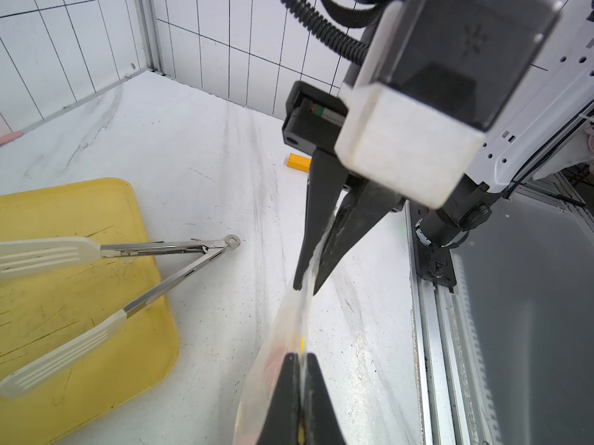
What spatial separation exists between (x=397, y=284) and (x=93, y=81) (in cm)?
72.7

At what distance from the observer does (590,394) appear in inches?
14.32

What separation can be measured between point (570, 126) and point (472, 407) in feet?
1.127

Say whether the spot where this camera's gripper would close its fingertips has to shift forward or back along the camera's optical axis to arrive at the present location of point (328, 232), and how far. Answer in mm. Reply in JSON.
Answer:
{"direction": "forward", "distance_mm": 56}

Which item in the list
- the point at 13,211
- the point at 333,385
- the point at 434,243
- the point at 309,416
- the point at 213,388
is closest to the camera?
the point at 309,416

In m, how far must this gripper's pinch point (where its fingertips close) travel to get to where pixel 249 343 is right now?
0.234

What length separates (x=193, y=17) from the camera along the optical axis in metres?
0.594

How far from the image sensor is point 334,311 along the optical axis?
353 millimetres

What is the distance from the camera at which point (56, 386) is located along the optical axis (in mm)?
236

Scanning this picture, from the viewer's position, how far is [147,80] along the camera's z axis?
0.611 metres

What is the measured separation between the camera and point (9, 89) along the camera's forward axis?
0.408m

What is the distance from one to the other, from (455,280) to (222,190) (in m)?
0.428

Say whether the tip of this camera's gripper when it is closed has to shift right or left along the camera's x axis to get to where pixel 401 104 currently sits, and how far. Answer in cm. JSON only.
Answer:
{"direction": "right", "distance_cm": 2.5}

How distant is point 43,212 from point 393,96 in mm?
462

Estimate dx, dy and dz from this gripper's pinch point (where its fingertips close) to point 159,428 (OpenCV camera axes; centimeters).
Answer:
(-13.2, 13.5, 14.3)

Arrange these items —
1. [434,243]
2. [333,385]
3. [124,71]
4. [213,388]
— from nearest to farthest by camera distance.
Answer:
[213,388] → [333,385] → [434,243] → [124,71]

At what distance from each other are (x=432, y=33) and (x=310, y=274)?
123 mm

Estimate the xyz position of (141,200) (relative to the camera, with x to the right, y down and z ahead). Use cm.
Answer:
(-24.5, -3.2, 39.1)

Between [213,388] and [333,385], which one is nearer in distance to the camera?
[213,388]

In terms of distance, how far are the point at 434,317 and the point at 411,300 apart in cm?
3.9

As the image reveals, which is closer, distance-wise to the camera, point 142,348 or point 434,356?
point 142,348

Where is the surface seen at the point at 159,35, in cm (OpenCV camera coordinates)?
(-35.5, -45.3, 64.2)

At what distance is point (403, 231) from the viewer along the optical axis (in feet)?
1.620

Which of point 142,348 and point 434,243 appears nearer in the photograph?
point 142,348

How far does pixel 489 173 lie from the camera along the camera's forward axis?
0.360 metres

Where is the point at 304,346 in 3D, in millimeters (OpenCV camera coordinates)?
(3, 41, 88)

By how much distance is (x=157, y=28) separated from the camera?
634mm
